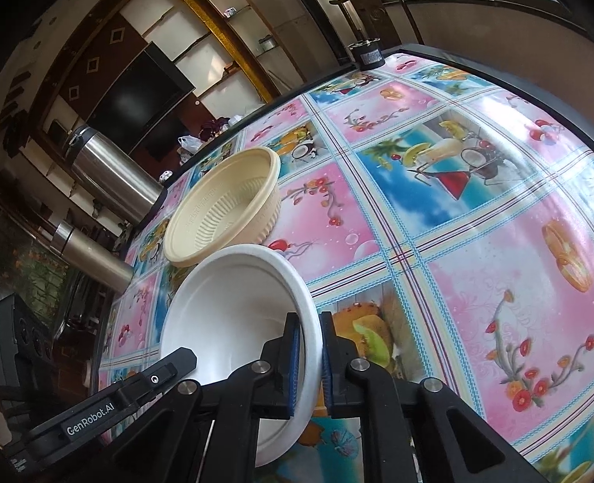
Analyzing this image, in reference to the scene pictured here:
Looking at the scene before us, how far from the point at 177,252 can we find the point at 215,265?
9.4 centimetres

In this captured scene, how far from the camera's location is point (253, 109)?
6.452ft

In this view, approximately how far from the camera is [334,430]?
10.4 centimetres

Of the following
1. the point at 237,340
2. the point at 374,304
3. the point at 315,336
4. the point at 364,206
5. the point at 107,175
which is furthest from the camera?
the point at 107,175

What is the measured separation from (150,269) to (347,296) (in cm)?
33.9

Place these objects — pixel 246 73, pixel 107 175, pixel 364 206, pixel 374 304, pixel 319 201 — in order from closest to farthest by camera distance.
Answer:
pixel 374 304, pixel 364 206, pixel 319 201, pixel 107 175, pixel 246 73

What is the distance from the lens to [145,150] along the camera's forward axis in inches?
81.89

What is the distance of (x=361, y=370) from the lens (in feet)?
0.230

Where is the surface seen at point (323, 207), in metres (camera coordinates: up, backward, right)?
(0.030, -0.207, 0.023)

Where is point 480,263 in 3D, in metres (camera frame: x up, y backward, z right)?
(-0.011, -0.114, 0.110)

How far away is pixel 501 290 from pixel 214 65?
8.037ft

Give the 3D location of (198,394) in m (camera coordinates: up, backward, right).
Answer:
(-0.048, -0.060, -0.032)

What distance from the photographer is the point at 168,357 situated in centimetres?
13.6

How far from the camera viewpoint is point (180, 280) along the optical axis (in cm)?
26.8

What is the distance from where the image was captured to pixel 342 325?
0.140 meters

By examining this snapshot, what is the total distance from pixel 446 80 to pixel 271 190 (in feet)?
0.960

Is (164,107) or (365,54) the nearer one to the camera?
(365,54)

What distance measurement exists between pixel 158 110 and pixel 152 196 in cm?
196.4

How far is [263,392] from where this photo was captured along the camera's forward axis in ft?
0.221

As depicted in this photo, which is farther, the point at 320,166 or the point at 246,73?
the point at 246,73

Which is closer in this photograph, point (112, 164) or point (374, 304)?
point (374, 304)

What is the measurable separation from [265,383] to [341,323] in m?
0.080

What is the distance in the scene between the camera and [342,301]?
0.489ft
